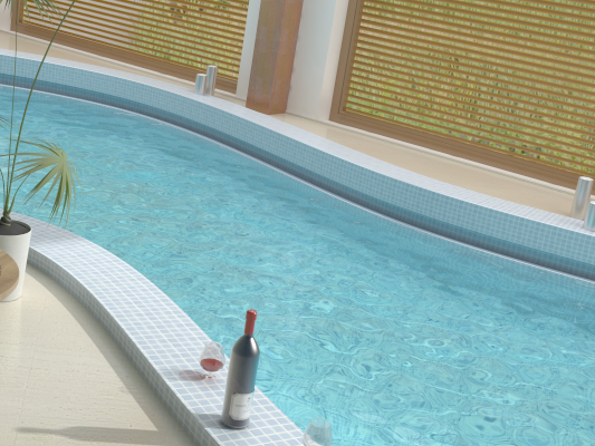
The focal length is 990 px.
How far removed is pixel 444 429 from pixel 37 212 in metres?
3.30

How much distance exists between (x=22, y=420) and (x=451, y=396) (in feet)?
7.27

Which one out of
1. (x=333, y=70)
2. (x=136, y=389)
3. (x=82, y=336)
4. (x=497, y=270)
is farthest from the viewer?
(x=333, y=70)

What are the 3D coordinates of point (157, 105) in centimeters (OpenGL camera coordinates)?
(-141, 119, -990)

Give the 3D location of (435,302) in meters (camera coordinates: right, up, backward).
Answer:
(0.85, -0.49, -6.15)

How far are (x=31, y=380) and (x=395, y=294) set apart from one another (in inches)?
113

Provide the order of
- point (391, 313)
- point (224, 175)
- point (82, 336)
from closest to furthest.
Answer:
1. point (82, 336)
2. point (391, 313)
3. point (224, 175)

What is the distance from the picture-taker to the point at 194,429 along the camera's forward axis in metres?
3.59

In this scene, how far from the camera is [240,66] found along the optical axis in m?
10.3

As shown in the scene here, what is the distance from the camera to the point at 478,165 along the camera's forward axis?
8.90 m

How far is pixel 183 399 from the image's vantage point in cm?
371

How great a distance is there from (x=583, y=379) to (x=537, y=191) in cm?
326

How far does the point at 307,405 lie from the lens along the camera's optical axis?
457cm

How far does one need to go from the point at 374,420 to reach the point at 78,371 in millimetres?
1382

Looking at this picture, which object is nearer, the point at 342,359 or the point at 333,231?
the point at 342,359

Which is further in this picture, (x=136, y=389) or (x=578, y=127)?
(x=578, y=127)

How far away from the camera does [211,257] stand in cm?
629

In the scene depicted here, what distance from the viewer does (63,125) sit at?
9.11 m

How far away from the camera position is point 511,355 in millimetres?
5541

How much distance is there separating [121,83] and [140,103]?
0.93ft

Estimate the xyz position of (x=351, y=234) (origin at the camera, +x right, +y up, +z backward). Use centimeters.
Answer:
(39, -8, -724)

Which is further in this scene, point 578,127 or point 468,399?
point 578,127

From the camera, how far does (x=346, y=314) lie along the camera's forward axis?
571cm
